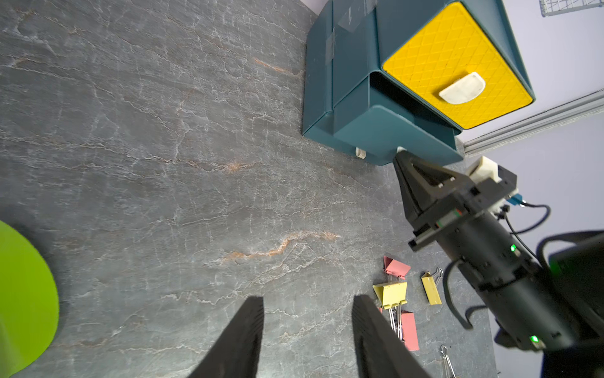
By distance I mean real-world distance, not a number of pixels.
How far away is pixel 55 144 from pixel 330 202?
0.31 meters

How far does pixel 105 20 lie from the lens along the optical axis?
0.747 ft

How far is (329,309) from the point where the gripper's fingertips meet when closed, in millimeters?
228

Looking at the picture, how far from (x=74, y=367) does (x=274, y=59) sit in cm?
39.2

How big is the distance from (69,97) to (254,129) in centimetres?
17.9

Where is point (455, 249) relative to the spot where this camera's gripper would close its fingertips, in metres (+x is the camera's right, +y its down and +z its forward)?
(0.142, 0.006, 0.103)

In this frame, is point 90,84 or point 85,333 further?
point 90,84

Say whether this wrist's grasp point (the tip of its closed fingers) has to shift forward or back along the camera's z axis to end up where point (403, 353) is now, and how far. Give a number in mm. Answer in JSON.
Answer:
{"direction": "back", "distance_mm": 33}

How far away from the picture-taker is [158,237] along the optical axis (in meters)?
0.21

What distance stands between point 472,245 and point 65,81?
0.40 meters

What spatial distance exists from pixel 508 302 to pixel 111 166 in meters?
0.37

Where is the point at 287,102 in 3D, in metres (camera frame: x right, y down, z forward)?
(-0.027, -0.124, 0.339)

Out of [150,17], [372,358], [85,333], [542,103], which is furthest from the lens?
[542,103]

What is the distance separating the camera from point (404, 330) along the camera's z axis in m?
0.34

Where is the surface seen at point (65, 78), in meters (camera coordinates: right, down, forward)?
(-0.225, -0.094, 0.199)

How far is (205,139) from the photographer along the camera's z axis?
25.5 centimetres

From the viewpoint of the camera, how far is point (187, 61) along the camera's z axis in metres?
0.27

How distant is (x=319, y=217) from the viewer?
0.32 metres

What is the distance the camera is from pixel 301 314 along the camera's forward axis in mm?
269

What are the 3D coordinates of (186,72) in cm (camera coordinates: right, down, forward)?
(-14.7, -13.1, 26.2)

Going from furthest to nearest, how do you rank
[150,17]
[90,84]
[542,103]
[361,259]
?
[542,103], [361,259], [150,17], [90,84]

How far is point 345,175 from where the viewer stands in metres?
0.37

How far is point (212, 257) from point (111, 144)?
0.469 feet

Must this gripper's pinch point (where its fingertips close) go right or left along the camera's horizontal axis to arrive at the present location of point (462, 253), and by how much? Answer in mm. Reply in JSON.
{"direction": "right", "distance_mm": 144}

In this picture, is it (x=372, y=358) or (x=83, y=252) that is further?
(x=83, y=252)

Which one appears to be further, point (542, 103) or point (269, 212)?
point (542, 103)

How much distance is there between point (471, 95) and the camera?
233mm
